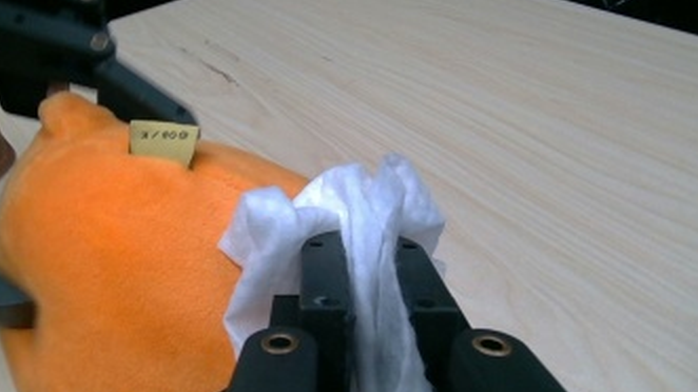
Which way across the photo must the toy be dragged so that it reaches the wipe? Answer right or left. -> right
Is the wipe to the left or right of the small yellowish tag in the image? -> right
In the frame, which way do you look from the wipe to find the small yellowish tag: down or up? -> up
